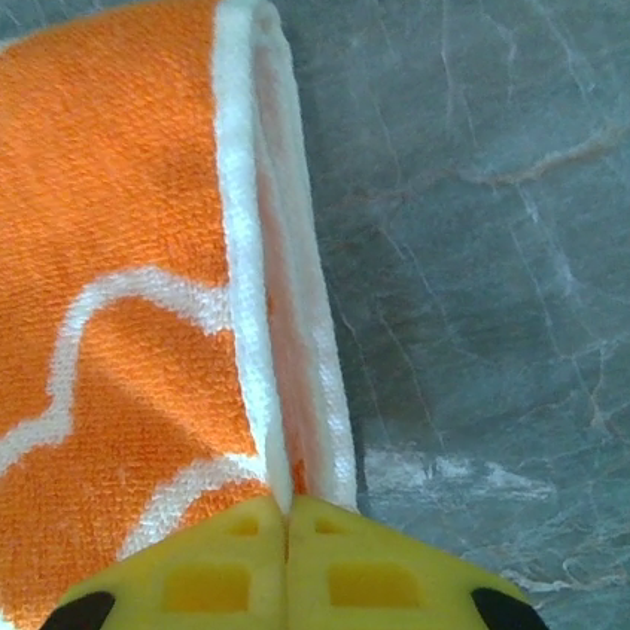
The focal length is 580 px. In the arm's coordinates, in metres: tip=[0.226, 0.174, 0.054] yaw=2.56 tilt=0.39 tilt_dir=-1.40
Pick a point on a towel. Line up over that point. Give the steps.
Towel: at (72, 347)
Where the gripper would land: (318, 473)
Offset right in the image: about -0.049 m
Offset up in the image: about 0.022 m
Image right, in the arm's axes = (cos(yaw), sin(yaw)) = (cos(2.56), sin(2.56)) = (-0.836, 0.549)
Image up, in the arm's axes = (-sin(yaw), cos(yaw)) = (-0.549, -0.836)
Move = offset right * image right + offset up * image up = -0.049 * (-0.836, 0.549) + 0.022 * (-0.549, -0.836) = (0.029, -0.045) m
New position = tip + move = (0.226, 0.174) + (0.029, -0.045) = (0.255, 0.129) m
Length of the move = sqrt(0.029^2 + (-0.045)^2) = 0.054 m
Lined up to begin with (within 0.02 m)? 0.054 >= 0.02, so no
